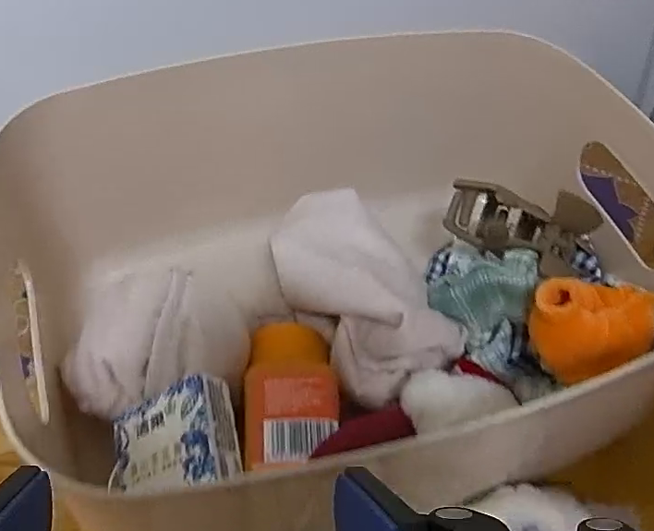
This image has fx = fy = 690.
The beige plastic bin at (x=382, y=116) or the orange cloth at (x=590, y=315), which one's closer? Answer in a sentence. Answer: Of the orange cloth at (x=590, y=315) and the beige plastic bin at (x=382, y=116), the camera is closer to the orange cloth.
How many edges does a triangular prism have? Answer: A triangular prism has nine edges.
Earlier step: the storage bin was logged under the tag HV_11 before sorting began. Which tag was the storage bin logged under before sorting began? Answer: The storage bin was logged under the tag HV_11.
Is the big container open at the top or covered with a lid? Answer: open at the top
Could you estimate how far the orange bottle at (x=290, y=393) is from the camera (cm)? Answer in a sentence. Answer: Along the camera's viewing axis, the orange bottle at (x=290, y=393) is 26.1 centimeters out.
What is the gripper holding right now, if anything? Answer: nothing
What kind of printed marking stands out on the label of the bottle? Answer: a black-and-white barcode
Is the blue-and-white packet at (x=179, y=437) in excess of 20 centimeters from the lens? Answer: Yes
